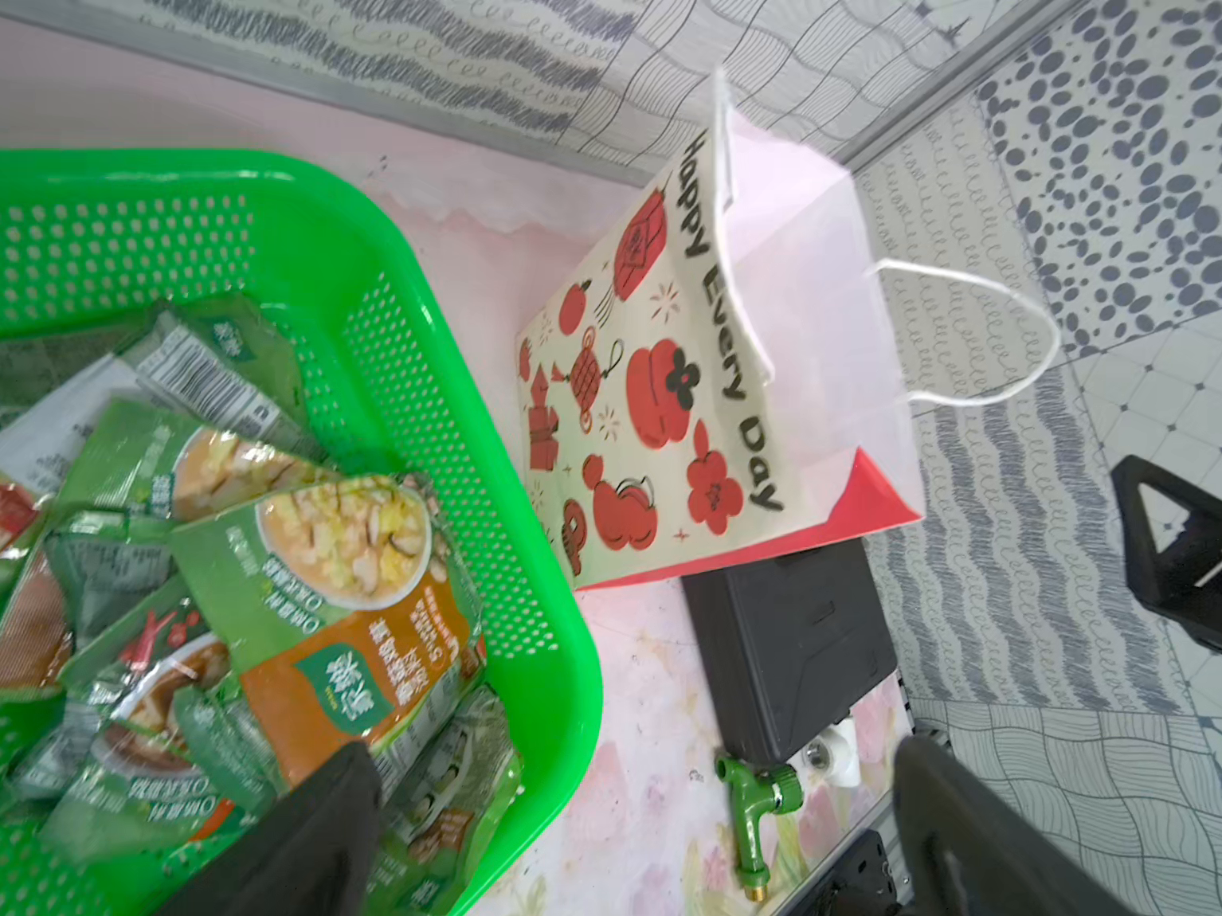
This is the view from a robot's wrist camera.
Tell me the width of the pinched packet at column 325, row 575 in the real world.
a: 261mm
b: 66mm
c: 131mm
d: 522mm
c

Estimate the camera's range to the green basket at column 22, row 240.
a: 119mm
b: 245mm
b

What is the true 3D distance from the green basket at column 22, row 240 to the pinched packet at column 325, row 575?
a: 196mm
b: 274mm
a

